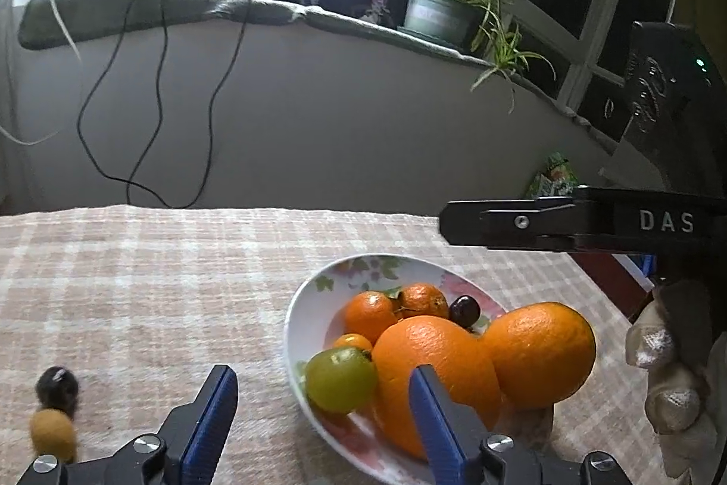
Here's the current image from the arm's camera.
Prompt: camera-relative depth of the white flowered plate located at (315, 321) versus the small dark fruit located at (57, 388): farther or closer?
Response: Farther.

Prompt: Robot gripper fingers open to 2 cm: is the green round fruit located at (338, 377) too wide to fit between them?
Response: Yes.

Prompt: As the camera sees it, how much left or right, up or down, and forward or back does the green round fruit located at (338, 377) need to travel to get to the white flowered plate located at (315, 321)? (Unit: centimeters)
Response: 1.1 cm to the left, 1.8 cm up, 5.9 cm forward.

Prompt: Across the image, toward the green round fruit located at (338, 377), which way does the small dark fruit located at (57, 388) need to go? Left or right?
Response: Right.

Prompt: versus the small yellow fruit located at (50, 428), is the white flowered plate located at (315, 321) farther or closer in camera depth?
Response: Farther.

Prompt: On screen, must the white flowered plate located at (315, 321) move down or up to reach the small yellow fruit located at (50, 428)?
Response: Down.

